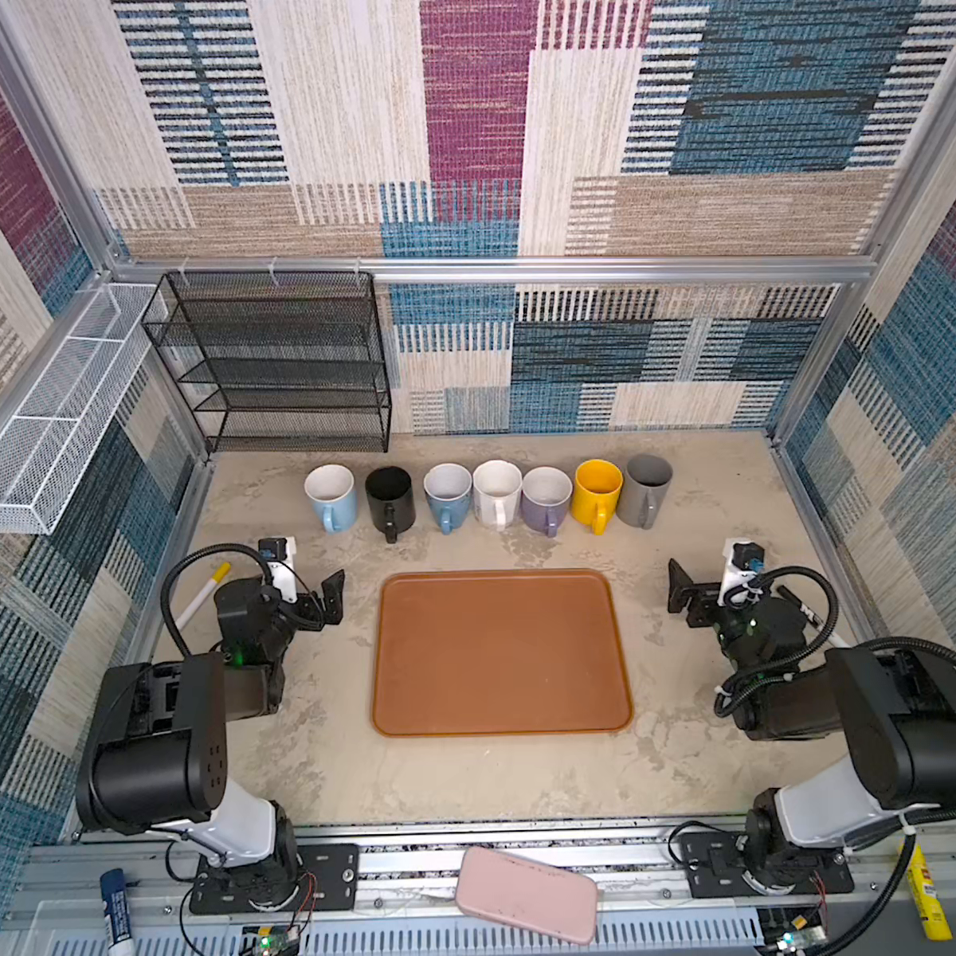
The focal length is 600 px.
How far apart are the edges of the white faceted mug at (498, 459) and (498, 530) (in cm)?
12.9
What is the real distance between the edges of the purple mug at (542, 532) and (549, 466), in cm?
11.8
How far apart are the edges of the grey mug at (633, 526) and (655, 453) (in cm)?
13.4
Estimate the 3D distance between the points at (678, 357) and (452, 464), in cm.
48.3
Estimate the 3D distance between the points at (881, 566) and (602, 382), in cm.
57.0
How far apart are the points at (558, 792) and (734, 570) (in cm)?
37.8
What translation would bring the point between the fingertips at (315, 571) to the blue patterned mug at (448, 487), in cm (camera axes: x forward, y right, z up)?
11.5, 20.3, 13.4
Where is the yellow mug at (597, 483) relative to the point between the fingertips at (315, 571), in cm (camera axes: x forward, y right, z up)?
13.0, 47.0, 14.2
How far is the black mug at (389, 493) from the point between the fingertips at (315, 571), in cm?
18.0
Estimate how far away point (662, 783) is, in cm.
82.1
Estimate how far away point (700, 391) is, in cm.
120.2
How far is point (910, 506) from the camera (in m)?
0.92
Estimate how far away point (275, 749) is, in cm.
85.4
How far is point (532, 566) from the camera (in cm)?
103.7
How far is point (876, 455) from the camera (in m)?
0.99
